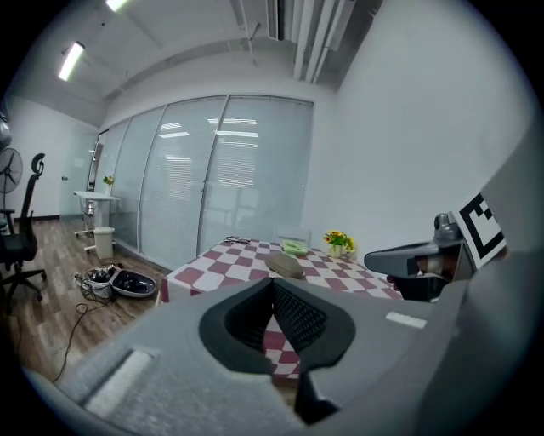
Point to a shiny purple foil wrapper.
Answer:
Not visible
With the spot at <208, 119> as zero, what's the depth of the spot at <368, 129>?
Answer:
Approx. -61cm
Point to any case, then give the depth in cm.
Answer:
<285, 264>, 42cm
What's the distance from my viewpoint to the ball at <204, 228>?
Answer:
Not in frame
